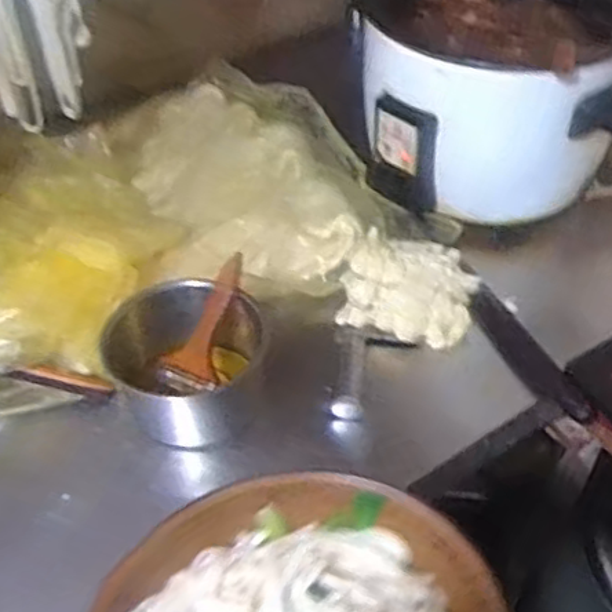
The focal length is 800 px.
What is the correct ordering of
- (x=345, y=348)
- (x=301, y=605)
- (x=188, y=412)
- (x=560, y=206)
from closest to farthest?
(x=301, y=605), (x=188, y=412), (x=345, y=348), (x=560, y=206)

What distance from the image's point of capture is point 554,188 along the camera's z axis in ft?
2.94

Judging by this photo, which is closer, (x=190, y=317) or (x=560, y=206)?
(x=190, y=317)

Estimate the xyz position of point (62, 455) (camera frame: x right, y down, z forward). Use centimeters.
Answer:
(-23.2, 14.4, 76.9)

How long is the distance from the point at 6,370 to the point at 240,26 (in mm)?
649

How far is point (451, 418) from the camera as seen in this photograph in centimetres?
80.6

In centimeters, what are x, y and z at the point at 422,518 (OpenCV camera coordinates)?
(6.4, 11.7, 42.5)

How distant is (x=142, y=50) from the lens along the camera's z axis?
3.500ft

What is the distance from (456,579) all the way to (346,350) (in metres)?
0.42

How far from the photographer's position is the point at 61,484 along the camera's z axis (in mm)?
766

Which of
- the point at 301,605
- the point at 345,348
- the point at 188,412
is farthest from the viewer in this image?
the point at 345,348

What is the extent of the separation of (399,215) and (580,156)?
0.705 feet

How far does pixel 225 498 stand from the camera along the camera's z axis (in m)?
0.43

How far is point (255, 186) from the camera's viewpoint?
3.201ft

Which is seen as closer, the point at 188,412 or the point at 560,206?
the point at 188,412

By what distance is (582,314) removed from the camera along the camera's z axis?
0.88 m

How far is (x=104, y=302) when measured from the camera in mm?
802

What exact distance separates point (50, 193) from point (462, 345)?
490 millimetres

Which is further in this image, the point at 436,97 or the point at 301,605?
the point at 436,97

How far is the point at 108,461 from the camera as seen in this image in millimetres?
769

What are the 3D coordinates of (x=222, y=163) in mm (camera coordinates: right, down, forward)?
(-101, -173, 1005)

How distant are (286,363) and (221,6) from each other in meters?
0.55
